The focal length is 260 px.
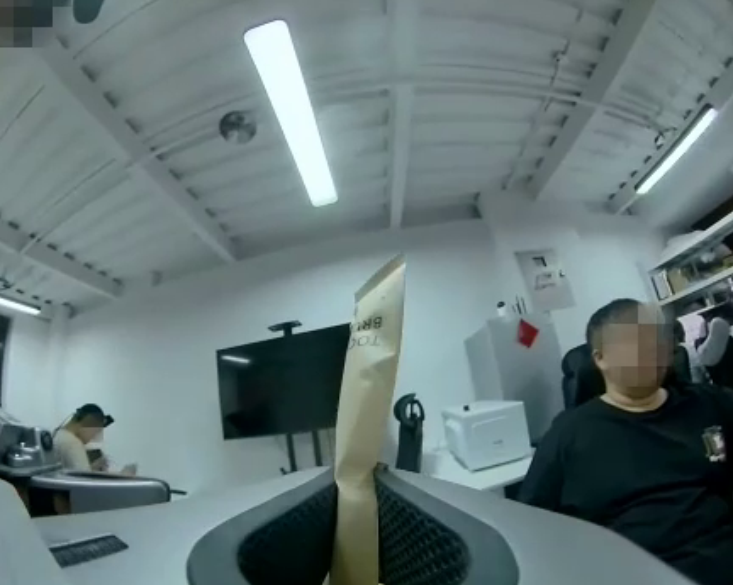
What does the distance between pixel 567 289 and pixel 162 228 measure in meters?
5.30

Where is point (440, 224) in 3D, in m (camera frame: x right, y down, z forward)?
(1.036, -0.974, 3.620)

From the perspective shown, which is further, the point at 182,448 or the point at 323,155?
the point at 182,448

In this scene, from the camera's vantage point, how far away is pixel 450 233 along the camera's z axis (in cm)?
355.6

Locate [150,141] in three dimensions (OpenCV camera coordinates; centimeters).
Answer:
(-193.9, -151.3, 184.3)

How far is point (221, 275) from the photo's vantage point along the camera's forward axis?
3.43 m

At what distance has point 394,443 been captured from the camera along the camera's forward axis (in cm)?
242.0

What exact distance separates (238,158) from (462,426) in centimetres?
304.6

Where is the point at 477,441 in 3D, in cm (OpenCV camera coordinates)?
(64.9, 81.9, 123.7)

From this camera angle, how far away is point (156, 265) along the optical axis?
11.318 feet

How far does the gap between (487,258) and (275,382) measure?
119.96 inches

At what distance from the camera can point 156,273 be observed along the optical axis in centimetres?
356.0

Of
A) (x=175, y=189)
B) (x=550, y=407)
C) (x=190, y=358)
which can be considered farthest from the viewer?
(x=190, y=358)

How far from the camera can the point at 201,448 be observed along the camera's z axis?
2421mm

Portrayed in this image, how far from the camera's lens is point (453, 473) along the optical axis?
1.20 meters

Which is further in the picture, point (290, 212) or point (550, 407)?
point (290, 212)

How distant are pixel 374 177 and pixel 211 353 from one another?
3004 mm

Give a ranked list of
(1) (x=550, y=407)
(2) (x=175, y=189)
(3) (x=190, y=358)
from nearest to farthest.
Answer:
(1) (x=550, y=407), (2) (x=175, y=189), (3) (x=190, y=358)

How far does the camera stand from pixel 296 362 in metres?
2.29

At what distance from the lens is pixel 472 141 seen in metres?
2.73

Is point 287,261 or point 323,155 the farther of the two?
point 287,261

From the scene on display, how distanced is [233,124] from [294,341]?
6.092ft

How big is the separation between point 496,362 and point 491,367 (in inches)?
5.38
